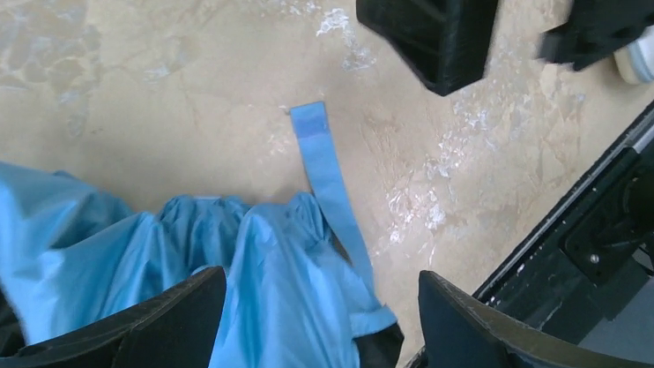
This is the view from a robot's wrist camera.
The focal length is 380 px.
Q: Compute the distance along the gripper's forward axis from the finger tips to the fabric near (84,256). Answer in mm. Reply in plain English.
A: Moving straight along its axis, the tool tip reaches the level of the fabric near (84,256) after 38 mm.
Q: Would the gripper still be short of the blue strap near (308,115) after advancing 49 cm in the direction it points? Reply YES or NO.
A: NO.
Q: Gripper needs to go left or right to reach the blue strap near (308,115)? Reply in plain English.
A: From the hand's current position, the blue strap near (308,115) is to the left.
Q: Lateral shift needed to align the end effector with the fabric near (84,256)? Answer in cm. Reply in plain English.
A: The side-to-side move that centers the gripper on the fabric near (84,256) is 13.1 cm to the left.
